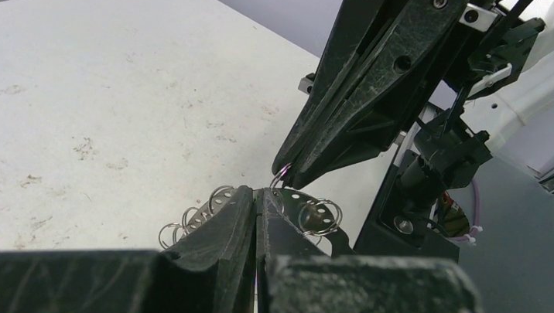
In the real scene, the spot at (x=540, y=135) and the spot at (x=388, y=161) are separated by 0.353 metres, point to point.
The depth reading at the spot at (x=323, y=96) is 0.171 metres.
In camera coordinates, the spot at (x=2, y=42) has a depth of 0.492 metres.
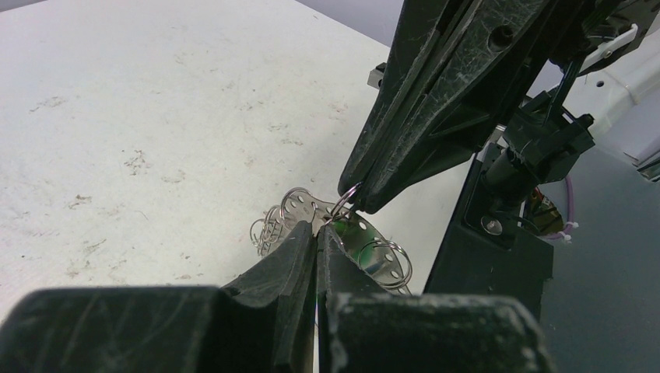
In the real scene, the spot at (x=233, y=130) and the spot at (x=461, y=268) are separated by 0.336 metres, point to point.
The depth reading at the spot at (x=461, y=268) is 0.396 metres.
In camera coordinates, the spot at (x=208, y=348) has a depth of 0.035 metres.
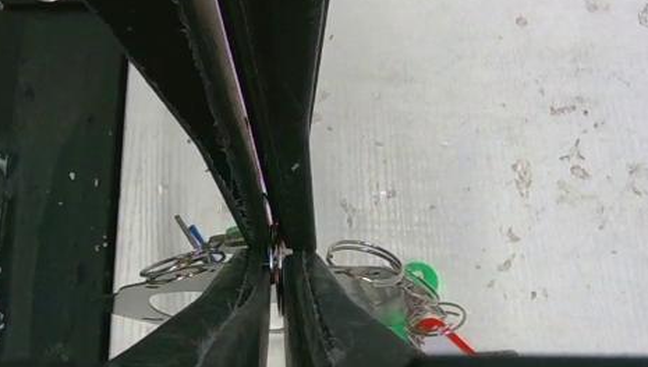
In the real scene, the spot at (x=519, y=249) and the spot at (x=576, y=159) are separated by 0.064 metres, point to point.
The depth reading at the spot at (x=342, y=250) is 0.328 metres.
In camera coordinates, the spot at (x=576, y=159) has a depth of 0.351 metres.
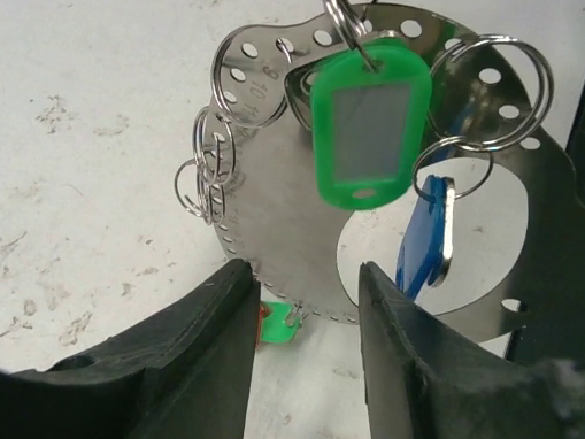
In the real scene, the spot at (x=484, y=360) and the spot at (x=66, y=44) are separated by 0.435 metres, point to point.
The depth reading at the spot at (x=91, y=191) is 0.340 metres.
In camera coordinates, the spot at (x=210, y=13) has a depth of 0.434 metres.
